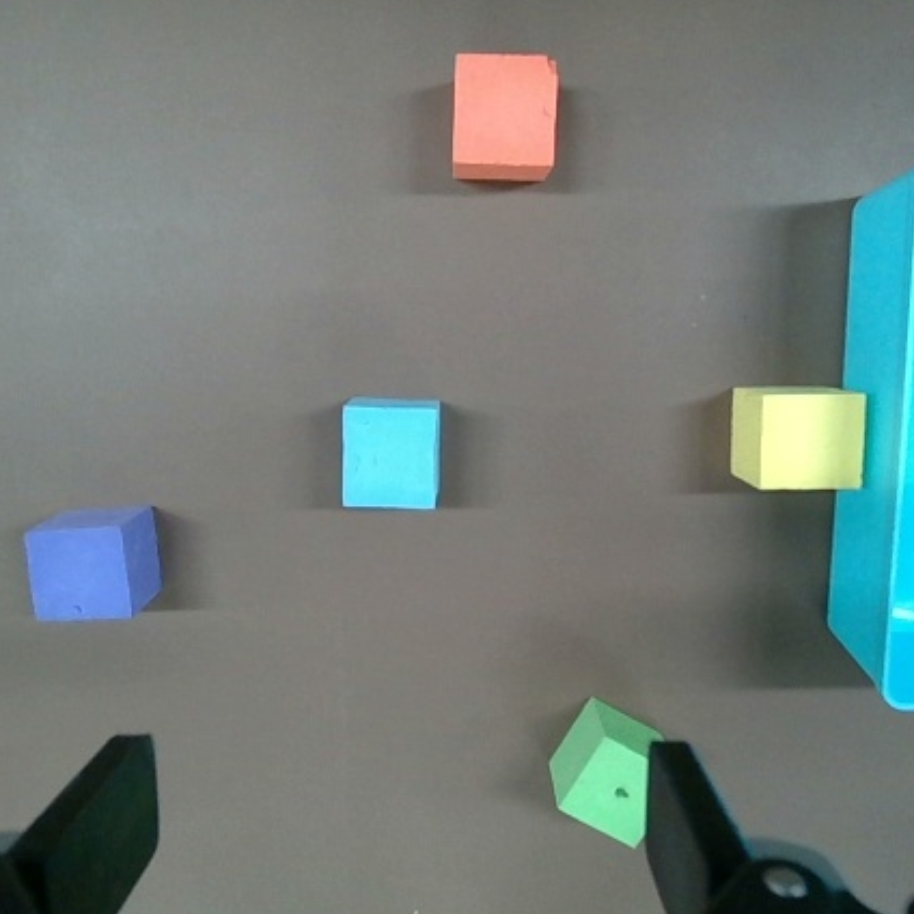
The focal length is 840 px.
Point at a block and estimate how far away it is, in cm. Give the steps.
Position in the image: (505, 91)
Opposite edges: (453, 117), (555, 117)
Size in pixels = 555 - 453 = 102 px
Actual size ≈ 5.9 cm
Depth = focal length * actual size / size in pixels = 840 * 5.9 / 102 = 48.6 cm
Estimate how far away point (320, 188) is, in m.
0.544
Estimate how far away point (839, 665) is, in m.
0.596
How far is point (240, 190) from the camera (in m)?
0.544
